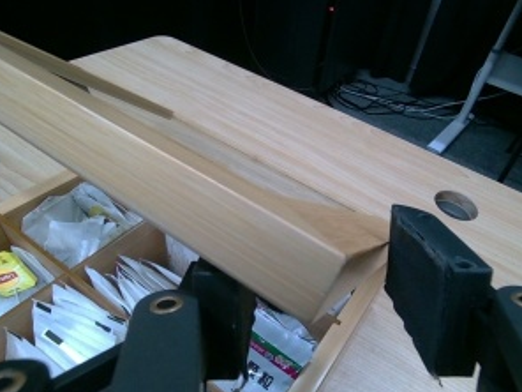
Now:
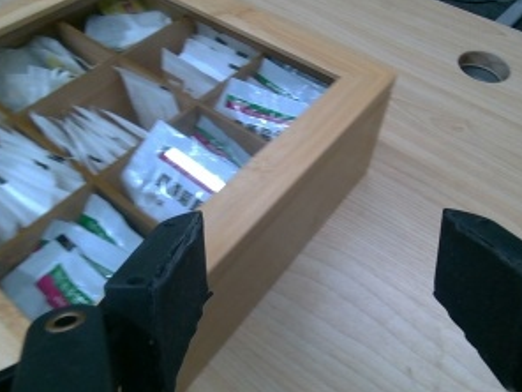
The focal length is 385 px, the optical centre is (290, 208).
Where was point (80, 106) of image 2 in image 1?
[125, 256]
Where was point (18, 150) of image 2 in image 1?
[79, 311]
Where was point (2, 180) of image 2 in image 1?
[59, 340]
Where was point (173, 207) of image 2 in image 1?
hidden
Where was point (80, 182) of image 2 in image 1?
hidden
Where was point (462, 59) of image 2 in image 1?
[437, 196]
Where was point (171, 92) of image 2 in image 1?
hidden
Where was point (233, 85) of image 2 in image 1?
hidden
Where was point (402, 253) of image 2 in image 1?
[414, 391]
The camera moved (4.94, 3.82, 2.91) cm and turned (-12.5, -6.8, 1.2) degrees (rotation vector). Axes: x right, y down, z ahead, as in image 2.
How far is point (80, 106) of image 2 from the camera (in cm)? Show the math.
Same point in image 1: (125, 256)
Lens distortion: small
Without the rotation = (125, 256) rotated by (12.5, 6.8, -1.2) degrees = (177, 174)
Disparity in x = 177 - 80 = 97 px
Pixels from centre = 177 - 290 = -113 px
Depth = (focal length × move right - pixels from centre × move ahead) / disparity = (385 × 4.94 - (-113) × 2.91) / 97 = (1901.9 - (-328.83)) / 97 = 2230.73 / 97 = 23.0 cm
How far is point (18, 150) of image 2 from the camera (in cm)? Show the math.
Same point in image 1: (79, 311)
Lens distortion: small
Without the rotation = (79, 311) rotated by (12.5, 6.8, -1.2) degrees = (142, 225)
Disparity in x = 142 - 18 = 124 px
Pixels from centre = 142 - 290 = -148 px
Depth = (focal length × move right - pixels from centre × move ahead) / disparity = (385 × 4.94 - (-148) × 2.91) / 124 = (1901.9 - (-430.68)) / 124 = 2332.58 / 124 = 18.8 cm
